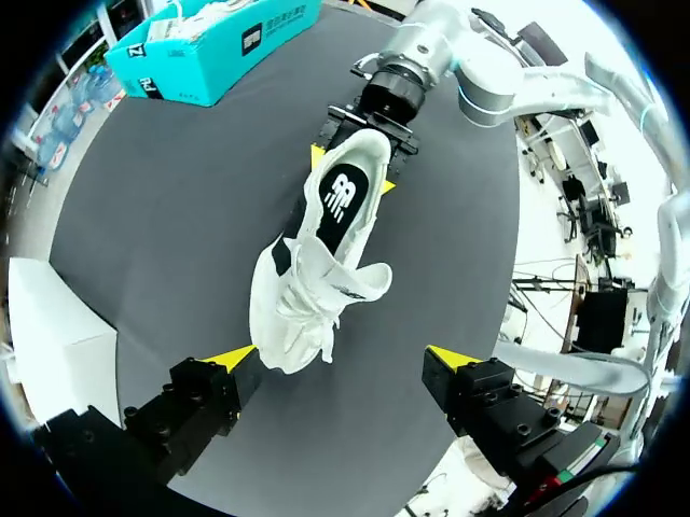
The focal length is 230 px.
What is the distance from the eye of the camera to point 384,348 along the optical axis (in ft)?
1.044

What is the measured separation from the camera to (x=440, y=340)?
1.130 feet

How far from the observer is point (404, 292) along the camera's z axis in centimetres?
33.2

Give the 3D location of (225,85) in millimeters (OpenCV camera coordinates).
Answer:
(-200, -306, 259)

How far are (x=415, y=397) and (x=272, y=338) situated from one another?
0.269 meters

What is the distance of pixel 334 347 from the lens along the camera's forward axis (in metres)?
0.300

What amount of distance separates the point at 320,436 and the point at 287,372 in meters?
0.161

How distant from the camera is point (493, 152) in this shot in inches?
16.66

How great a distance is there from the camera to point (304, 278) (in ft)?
0.651

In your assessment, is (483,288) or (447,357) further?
(483,288)

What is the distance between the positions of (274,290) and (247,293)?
68 millimetres

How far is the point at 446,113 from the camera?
0.392 metres

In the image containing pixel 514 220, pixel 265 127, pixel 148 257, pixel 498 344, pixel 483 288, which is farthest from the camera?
pixel 498 344

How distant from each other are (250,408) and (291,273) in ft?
0.733

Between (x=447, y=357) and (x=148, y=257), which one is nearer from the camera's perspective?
(x=447, y=357)

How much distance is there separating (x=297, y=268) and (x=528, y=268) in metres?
2.177

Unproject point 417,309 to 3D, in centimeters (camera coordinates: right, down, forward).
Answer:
(11.5, 7.0, 33.6)

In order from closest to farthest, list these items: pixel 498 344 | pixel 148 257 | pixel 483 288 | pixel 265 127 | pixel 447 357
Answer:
pixel 447 357 < pixel 148 257 < pixel 265 127 < pixel 483 288 < pixel 498 344

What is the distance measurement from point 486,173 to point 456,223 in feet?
0.585

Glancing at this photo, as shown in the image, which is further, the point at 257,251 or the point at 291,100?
the point at 291,100

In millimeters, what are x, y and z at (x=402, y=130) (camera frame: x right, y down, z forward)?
(77, -174, 254)

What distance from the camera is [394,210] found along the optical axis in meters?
0.336

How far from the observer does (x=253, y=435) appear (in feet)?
0.847
